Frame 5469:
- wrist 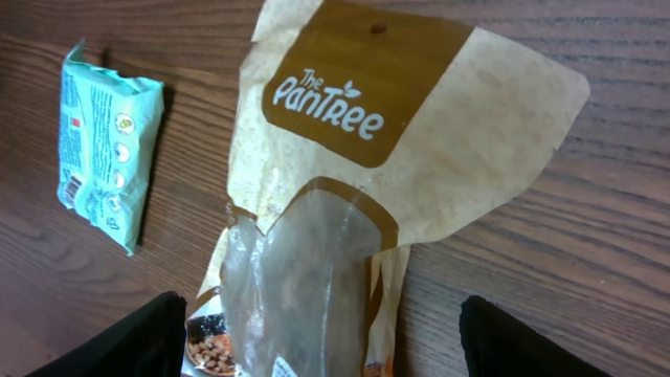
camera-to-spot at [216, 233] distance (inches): 8.6
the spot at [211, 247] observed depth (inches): 8.8
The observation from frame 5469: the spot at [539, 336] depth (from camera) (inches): 2.7
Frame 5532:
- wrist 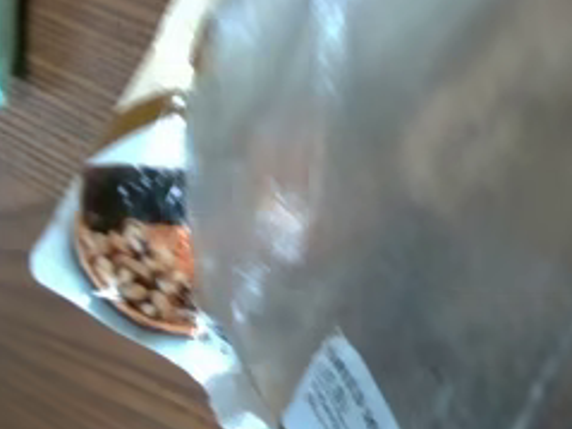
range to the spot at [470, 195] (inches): 3.7
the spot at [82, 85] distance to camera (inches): 7.9
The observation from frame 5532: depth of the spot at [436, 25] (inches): 3.6
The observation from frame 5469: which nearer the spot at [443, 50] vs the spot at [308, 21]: spot at [443, 50]
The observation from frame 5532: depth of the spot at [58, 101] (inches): 8.2
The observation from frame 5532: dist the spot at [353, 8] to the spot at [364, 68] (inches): 0.3
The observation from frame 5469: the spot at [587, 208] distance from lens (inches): 5.4
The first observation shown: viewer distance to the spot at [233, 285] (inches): 7.0
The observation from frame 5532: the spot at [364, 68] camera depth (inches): 4.0
